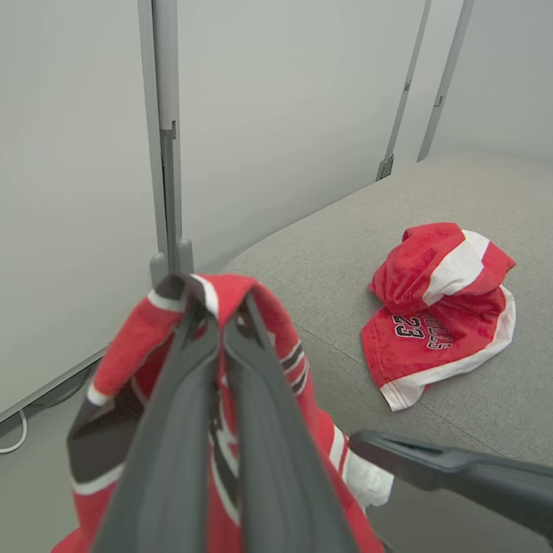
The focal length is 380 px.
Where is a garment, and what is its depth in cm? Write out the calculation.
Pixel: (442, 325)
Endpoints: (399, 244), (472, 369)
Span in pixels = √((472 - 399)² + (369 - 244)²) = 145 px
Real span ≈ 15.3 cm
Distance from the camera = focal length · real span / span in pixels = 380 · 15.3 / 145 = 40.1 cm
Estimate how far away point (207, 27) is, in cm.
65.0
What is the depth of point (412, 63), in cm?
129.5
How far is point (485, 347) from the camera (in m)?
0.387
